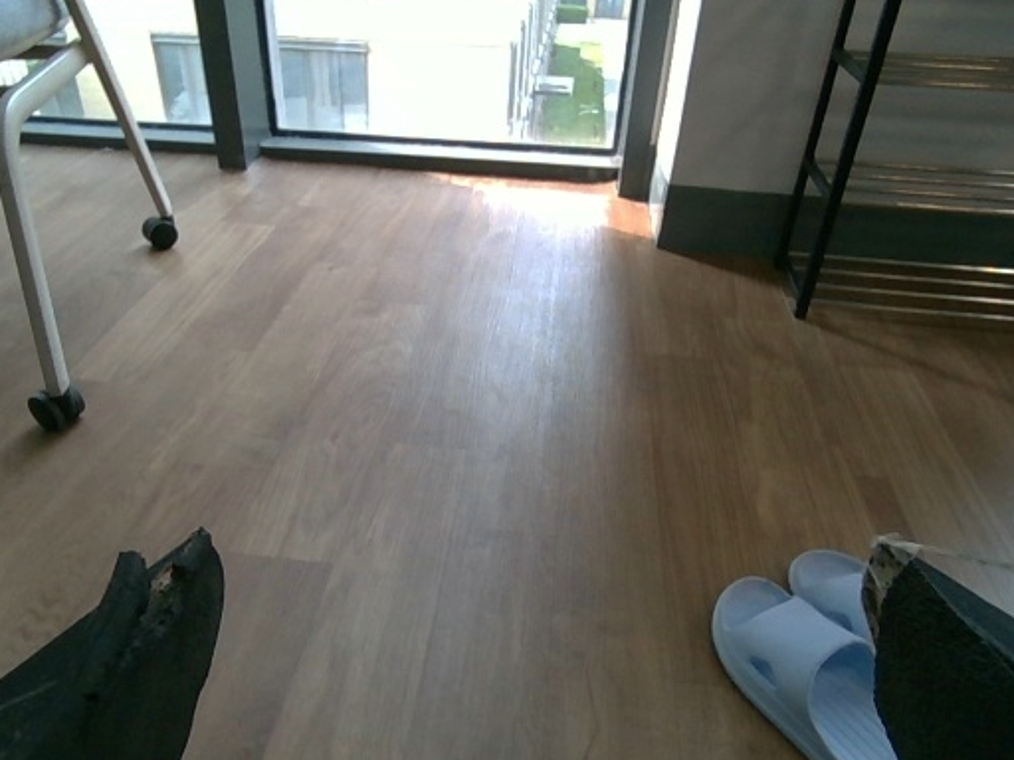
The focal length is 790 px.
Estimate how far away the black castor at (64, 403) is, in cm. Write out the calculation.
Physical size: about 5.6 cm
Opposite edges: (36, 418), (82, 395)
Size in the image = sqrt((82 - 36)^2 + (418 - 395)^2) = 51 px
Distance from the camera = focal length * physical size / size in the image = 790 * 5.6 / 51 = 86.7 cm
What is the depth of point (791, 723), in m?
0.59
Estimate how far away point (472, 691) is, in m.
0.65
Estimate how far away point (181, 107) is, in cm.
177.9
